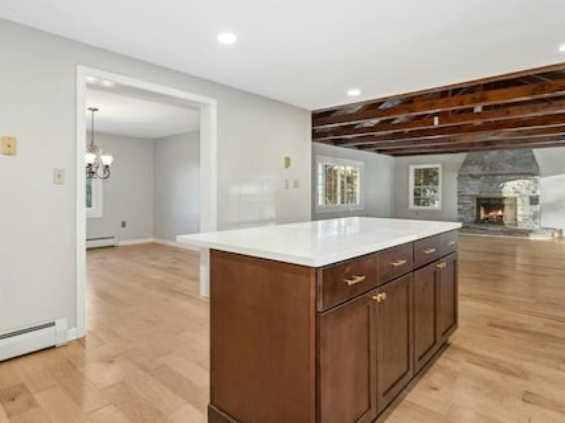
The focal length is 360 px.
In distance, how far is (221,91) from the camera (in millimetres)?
3903

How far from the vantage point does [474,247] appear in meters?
7.45

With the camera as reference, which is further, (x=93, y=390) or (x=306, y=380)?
(x=93, y=390)

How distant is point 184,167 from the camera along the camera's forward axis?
7.26 metres

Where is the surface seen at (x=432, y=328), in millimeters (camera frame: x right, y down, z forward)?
(953, 746, 2362)

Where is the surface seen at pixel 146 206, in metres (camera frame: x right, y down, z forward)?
(-3.10, -0.12, 7.94)

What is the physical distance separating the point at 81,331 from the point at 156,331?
22.6 inches

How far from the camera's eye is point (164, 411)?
1.90 meters

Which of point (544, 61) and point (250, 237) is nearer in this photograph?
point (250, 237)

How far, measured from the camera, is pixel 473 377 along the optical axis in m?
2.32

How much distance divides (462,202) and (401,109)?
6212 mm

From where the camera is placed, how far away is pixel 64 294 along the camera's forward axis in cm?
273

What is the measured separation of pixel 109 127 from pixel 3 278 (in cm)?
476

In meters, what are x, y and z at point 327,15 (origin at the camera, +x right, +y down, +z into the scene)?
(0.30, -1.35, 2.39)

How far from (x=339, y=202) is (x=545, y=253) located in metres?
4.26

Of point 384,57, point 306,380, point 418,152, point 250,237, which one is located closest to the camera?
point 306,380

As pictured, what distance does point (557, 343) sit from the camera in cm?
287

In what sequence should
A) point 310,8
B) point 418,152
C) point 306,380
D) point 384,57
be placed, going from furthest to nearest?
point 418,152
point 384,57
point 310,8
point 306,380

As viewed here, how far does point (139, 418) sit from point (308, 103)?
410cm

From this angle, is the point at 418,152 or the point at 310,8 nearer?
the point at 310,8

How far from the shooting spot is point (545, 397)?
2.12 m

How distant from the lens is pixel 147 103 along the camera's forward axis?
15.7ft

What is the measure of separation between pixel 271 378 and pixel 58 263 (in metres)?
2.06
